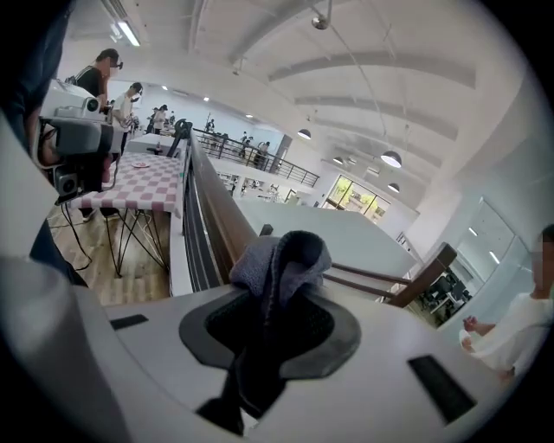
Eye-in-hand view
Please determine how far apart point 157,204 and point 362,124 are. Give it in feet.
17.2

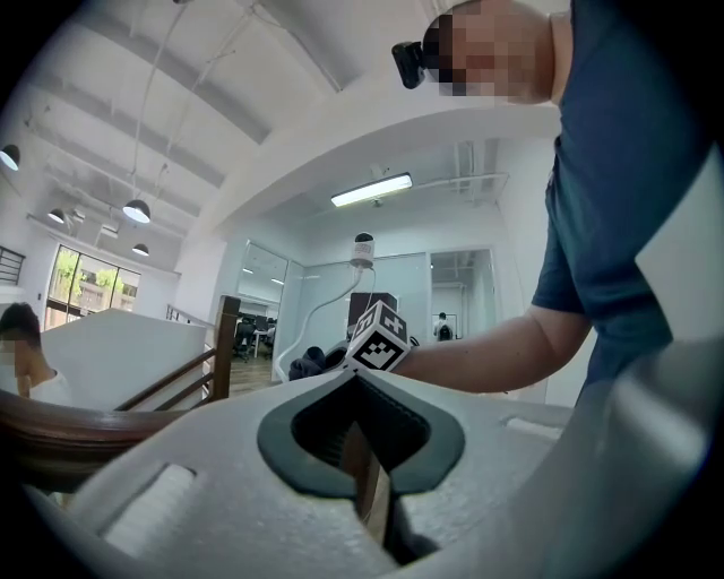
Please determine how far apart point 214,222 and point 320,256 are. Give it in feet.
6.4

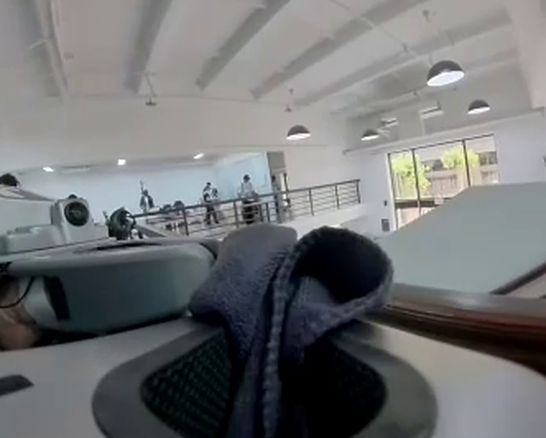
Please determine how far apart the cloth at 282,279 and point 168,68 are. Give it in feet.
16.4

